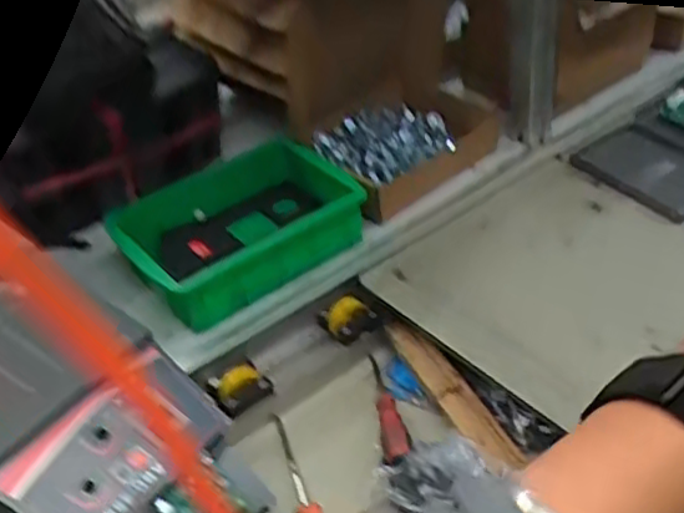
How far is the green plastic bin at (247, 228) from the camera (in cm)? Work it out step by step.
Edge pixels: (145, 282), (342, 169)
Physical size across the line of sight ≈ 25.6 cm
Apparent size = sqrt((342 - 145)^2 + (282 - 169)^2) = 227 px
Focal length ≈ 810 px
Distance = focal length * physical size / apparent size = 810 * 25.6 / 227 = 91.3 cm
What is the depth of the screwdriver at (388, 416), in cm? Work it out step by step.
Edge pixels: (371, 353), (386, 465)
Physical size across the line of sight ≈ 11.8 cm
Apparent size = sqrt((386 - 371)^2 + (465 - 353)^2) = 113 px
Distance = focal length * physical size / apparent size = 810 * 11.8 / 113 = 84.6 cm
